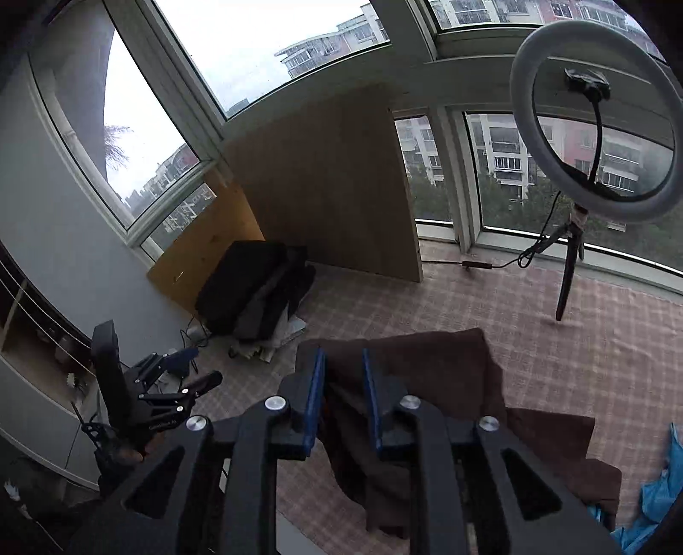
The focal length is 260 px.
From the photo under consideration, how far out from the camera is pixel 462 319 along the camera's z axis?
1.417 ft

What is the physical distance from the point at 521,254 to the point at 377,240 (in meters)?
0.31

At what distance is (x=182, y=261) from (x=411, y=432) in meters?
0.82

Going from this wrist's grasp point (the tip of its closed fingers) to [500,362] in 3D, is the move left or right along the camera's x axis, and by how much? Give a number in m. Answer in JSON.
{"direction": "right", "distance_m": 0.249}

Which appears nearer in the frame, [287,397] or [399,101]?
[287,397]

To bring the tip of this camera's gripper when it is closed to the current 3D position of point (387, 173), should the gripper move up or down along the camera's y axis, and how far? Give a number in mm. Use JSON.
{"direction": "up", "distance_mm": 216}

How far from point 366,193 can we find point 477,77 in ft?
0.91

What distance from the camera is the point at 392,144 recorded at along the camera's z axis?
35.5 centimetres

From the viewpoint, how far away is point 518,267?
442 millimetres

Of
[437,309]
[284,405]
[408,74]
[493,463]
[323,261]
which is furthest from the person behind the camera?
[323,261]

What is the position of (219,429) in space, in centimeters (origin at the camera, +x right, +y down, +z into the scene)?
(-4.0, 4.6, 6.9)

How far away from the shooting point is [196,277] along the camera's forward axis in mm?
746

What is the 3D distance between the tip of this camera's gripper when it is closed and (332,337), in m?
0.40

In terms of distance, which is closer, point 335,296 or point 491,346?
point 491,346

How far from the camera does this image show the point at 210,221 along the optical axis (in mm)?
738

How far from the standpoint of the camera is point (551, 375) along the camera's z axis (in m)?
0.29

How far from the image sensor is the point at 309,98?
373 mm

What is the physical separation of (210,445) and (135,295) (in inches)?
31.92

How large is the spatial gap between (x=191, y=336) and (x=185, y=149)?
2.017 ft

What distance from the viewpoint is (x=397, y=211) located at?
43.5 centimetres

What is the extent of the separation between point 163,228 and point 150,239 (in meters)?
0.06

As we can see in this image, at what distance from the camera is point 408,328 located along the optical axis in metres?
0.47

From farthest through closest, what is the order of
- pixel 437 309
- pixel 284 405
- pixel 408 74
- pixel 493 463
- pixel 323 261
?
pixel 323 261 > pixel 437 309 > pixel 408 74 > pixel 284 405 > pixel 493 463

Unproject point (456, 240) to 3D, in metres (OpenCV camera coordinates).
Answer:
(0.244, -0.096, 0.526)

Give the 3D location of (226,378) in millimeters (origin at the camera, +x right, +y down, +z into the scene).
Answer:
(-288, 232, 577)

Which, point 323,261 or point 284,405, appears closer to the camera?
point 284,405

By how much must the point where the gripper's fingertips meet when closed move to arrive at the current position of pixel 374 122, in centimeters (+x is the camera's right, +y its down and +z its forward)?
(4.6, -28.3, 21.6)
